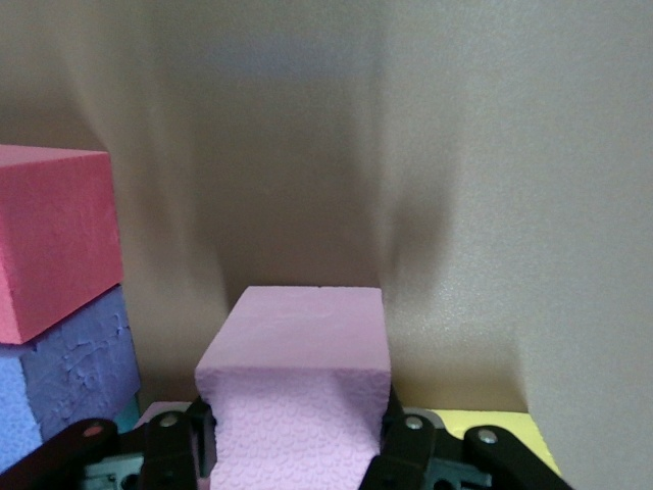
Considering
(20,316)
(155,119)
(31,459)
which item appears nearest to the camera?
(31,459)

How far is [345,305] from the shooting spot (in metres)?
0.15

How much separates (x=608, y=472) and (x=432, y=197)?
6.16 inches

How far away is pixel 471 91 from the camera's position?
0.14 meters

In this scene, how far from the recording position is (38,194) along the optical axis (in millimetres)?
137

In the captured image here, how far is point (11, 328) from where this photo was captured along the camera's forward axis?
133mm

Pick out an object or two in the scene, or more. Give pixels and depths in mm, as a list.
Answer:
- matte pink foam cube (296, 392): 119 mm

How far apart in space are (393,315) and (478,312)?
36 millimetres

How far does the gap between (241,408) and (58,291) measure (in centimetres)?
8.8

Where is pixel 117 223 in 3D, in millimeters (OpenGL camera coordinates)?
(-97, 12, -181)

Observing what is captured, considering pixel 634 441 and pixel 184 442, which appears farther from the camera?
pixel 634 441

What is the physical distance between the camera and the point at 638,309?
6.30 inches

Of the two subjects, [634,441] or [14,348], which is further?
[634,441]

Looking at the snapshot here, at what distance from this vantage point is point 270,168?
16.3 cm

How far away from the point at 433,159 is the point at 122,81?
0.13 meters

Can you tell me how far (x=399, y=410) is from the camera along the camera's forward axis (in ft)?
0.41

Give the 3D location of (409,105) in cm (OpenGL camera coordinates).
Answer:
(3.0, 5.4, -14.9)

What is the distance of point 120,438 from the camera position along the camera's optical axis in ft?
0.37
